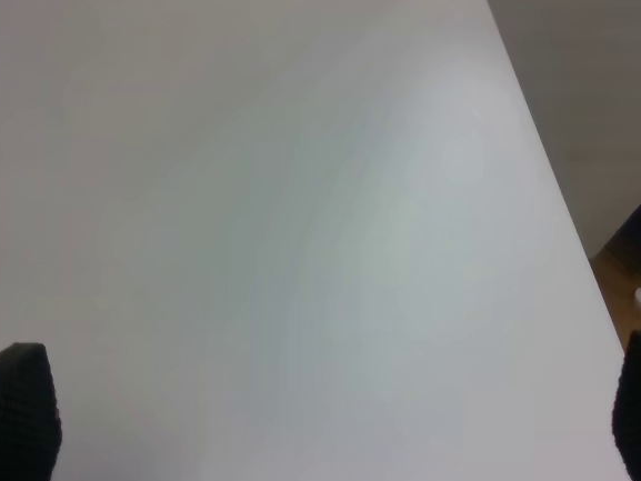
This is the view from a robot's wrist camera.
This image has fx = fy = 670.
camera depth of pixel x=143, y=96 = 41 cm
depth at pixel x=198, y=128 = 40 cm
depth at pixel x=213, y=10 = 47 cm
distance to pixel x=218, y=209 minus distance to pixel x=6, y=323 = 5 cm
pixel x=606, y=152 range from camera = 86 cm
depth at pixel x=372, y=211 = 38 cm
